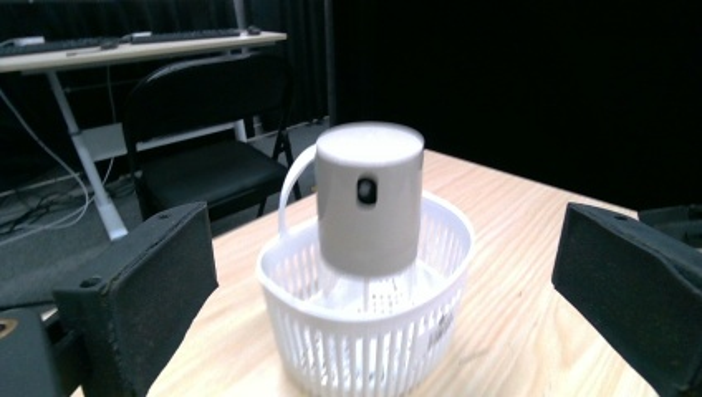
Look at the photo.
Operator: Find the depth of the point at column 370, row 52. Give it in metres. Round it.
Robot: 1.47 m.
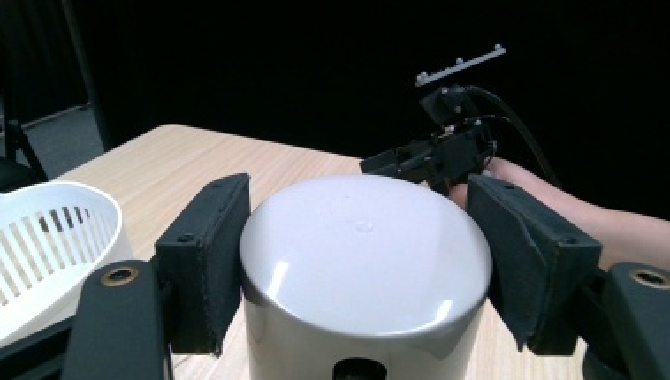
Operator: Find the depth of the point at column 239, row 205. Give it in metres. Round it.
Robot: 0.09 m.
